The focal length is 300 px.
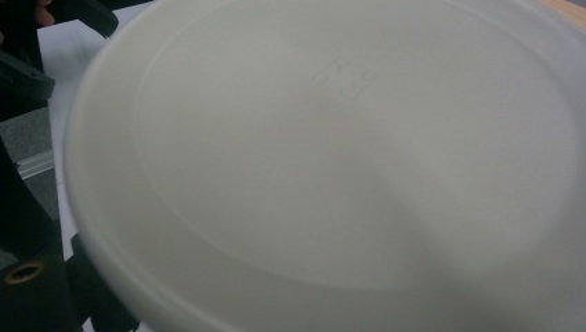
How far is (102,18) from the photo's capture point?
0.270 meters

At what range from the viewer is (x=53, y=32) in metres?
0.339
